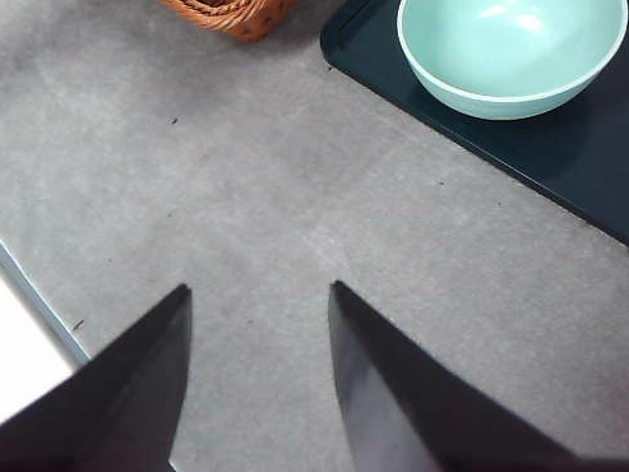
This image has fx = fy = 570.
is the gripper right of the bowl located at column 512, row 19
no

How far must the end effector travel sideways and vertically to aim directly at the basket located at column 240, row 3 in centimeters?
1.2 left, then 3.3 up

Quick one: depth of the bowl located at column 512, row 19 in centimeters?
38.0

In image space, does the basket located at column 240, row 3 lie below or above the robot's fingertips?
above

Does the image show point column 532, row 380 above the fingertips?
no

